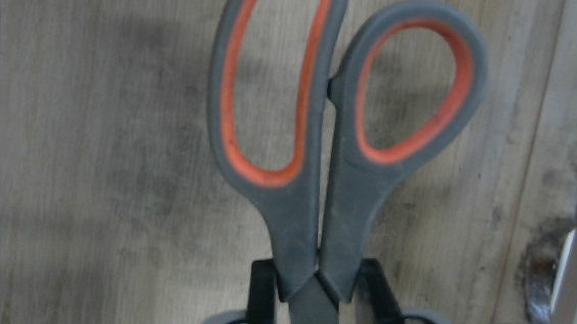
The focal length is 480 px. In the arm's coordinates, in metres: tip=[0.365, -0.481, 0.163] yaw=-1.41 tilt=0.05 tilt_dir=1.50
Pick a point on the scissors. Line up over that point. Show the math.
Scissors: at (317, 273)
Spot straight below the gripper: (315, 287)
Gap right in the image ≈ 0.001 m
Gap up in the image ≈ 0.012 m
Image right, in the arm's axes = (cos(yaw), sin(yaw)) = (cos(-1.41), sin(-1.41)) = (0.160, -0.987)
Image up, in the arm's axes = (-sin(yaw), cos(yaw)) = (0.987, 0.160)
Move = gap right × image right + gap up × image up = 0.001 × (0.160, -0.987) + 0.012 × (0.987, 0.160) = (0.012, 0.001) m
Goal = tip + move = (0.365, -0.481) + (0.012, 0.001) = (0.377, -0.480) m
Distance to move = √(0.012² + 0.001²) = 0.012 m
Lined up already (within 0.02 m)? 0.012 < 0.02, so yes
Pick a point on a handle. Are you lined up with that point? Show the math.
Handle: at (283, 194)
Spot straight below the gripper: (315, 287)
Gap right in the image ≈ -0.008 m
Gap up in the image ≈ 0.038 m
Image right, in the arm's axes = (cos(yaw), sin(yaw)) = (cos(-1.41), sin(-1.41)) = (0.160, -0.987)
Image up, in the arm's axes = (-sin(yaw), cos(yaw)) = (0.987, 0.160)
Move = gap right × image right + gap up × image up = -0.008 × (0.160, -0.987) + 0.038 × (0.987, 0.160) = (0.036, 0.014) m
Goal = tip + move = (0.365, -0.481) + (0.036, 0.014) = (0.401, -0.467) m
Distance to move = √(0.036² + 0.014²) = 0.039 m
Lined up (within 0.02 m)? 0.039 ≥ 0.02, so no
